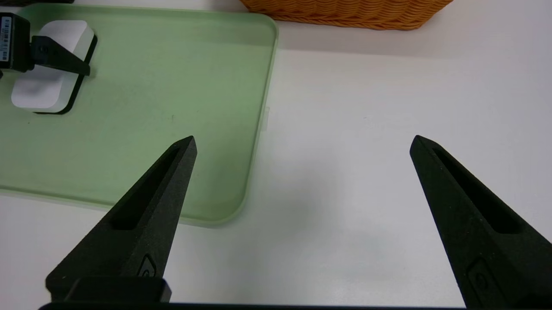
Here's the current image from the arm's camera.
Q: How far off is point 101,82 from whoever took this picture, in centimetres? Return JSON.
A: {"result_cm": 35.5}
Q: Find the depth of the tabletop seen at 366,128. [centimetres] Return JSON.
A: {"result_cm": 30.6}
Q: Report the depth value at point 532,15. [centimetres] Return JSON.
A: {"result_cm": 34.3}
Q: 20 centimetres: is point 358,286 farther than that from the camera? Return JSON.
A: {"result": true}
